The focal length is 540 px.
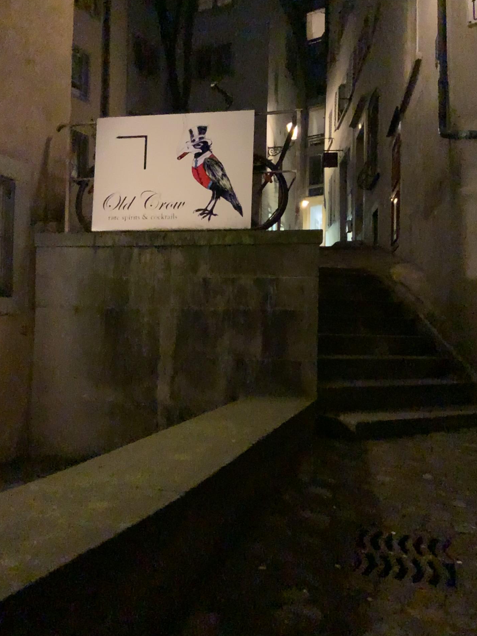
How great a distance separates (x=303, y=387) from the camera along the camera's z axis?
380cm

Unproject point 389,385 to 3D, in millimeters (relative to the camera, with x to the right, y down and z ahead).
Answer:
(1246, 556, 4442)

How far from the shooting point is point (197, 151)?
159 inches

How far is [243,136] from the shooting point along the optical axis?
156 inches

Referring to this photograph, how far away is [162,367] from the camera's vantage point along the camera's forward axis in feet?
13.0

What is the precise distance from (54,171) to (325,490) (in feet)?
10.7

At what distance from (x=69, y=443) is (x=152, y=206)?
6.21ft

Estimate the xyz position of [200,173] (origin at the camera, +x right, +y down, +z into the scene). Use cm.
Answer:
(-29, -108, 402)

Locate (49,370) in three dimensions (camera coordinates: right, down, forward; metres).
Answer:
(-1.45, 0.40, 4.10)

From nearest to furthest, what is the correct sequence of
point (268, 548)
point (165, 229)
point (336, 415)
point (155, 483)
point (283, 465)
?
point (155, 483)
point (268, 548)
point (283, 465)
point (336, 415)
point (165, 229)

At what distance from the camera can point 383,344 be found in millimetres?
4992

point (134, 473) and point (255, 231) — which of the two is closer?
point (134, 473)

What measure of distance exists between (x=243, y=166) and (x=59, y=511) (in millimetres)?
3121

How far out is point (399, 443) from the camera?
135 inches

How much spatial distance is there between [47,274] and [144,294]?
0.80 metres

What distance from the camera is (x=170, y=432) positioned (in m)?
2.37

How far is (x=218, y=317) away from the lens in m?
3.90

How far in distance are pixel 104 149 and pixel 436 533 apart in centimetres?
348

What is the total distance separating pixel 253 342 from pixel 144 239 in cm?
113

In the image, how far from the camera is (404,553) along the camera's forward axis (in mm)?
2058

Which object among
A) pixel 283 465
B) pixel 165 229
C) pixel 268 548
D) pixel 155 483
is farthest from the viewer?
pixel 165 229

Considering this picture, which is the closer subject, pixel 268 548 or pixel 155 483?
pixel 155 483
